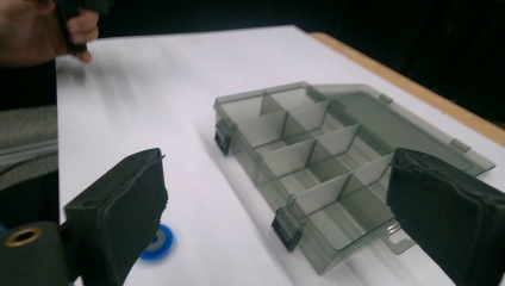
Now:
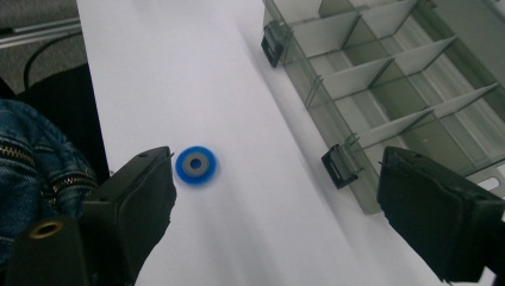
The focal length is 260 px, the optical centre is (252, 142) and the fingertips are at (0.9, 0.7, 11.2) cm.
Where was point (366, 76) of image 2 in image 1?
[300, 155]
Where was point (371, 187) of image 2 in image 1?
[319, 248]
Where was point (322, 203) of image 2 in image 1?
[276, 267]
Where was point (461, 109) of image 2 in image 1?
[382, 176]
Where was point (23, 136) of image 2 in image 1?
out of view
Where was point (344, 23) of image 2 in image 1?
[278, 119]
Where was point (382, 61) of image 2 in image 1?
[309, 141]
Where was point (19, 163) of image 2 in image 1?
out of view
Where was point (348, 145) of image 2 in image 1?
[289, 207]
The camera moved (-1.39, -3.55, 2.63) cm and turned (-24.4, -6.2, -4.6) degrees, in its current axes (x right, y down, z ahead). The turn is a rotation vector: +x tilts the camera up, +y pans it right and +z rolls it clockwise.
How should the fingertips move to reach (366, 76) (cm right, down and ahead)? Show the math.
In image 1: (300, 155)
Lens distortion: small
Without the rotation = (300, 155) rotated by (24.4, 6.2, 4.6) degrees = (338, 44)
Parallax in y = 44 - 76 = -32 px
Pixels from centre = 44 - 142 = -98 px
Depth = (focal length · move down - pixels from centre · move ahead) / parallax = (260 · (-3.55) - (-98) · 2.63) / (-32) = (-923 - (-257.74)) / (-32) = -665.26 / (-32) = 20.8 cm
Right of the camera = (x - centre x) · depth / focal length = (366 - 252) · 20.8 / 260 = 9.1 cm
Down from the camera = (y - centre y) · depth / focal length = (76 - 142) · 20.8 / 260 = -5.3 cm
Offset = (right, down, depth) - fingertips = (9.1, -5.3, 20.8) - (0.9, 0.7, 11.2) = (8.2, -6.0, 9.6) cm
Would closing now pinch that exact spot? no
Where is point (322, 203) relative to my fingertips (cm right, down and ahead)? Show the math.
In image 1: (276, 267)
Lens distortion: small
Without the rotation = (276, 267) rotated by (24.4, 6.2, 4.6) degrees = (296, 151)
Parallax in y = 151 - 203 = -52 px
Pixels from centre = 151 - 142 = 9 px
Depth = (focal length · move down - pixels from centre · move ahead) / parallax = (260 · (-3.55) - 9 · 2.63) / (-52) = (-923 - 23.67) / (-52) = -946.67 / (-52) = 18.2 cm
Right of the camera = (x - centre x) · depth / focal length = (322 - 252) · 18.2 / 260 = 4.9 cm
Down from the camera = (y - centre y) · depth / focal length = (203 - 142) · 18.2 / 260 = 4.3 cm
Offset = (right, down, depth) - fingertips = (4.9, 4.3, 18.2) - (0.9, 0.7, 11.2) = (4.0, 3.6, 7.0) cm
Would closing now pinch that exact spot? no
